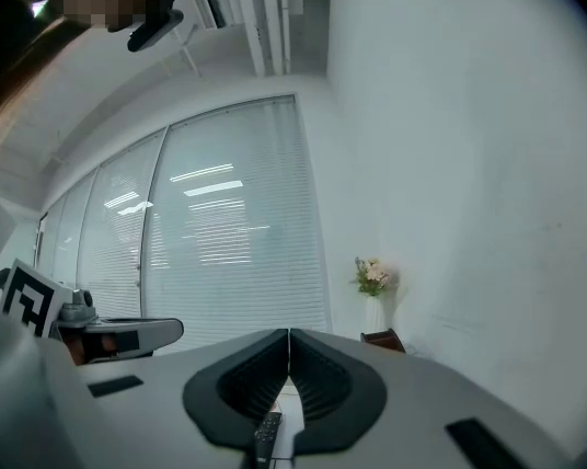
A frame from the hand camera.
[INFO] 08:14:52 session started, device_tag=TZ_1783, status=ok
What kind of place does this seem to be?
It looks like an indoor room with white walls, a high ceiling and exposed pipes.

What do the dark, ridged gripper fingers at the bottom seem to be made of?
They seem to be made of black plastic or rubber.

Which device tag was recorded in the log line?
TZ_1783

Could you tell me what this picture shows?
A wide-angle view past a gripper's dark fingers shows a pale room with tall glass panels backed by blinds, some flowers by the wall and a black-and-white marker on the left.

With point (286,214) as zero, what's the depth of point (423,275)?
That's about -0.389m.

